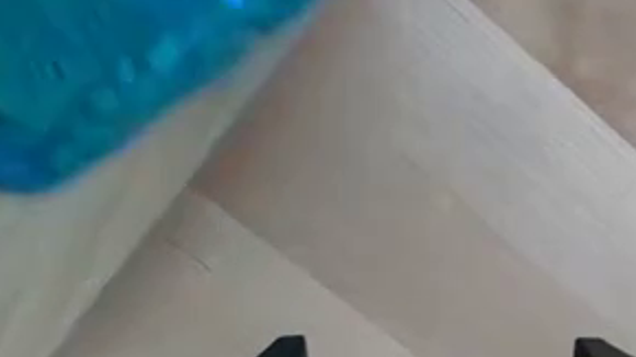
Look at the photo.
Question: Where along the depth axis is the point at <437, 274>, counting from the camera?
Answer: about 22.2 cm

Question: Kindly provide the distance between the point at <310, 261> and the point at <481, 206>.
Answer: about 5.6 cm

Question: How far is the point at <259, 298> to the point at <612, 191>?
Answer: about 11.7 cm

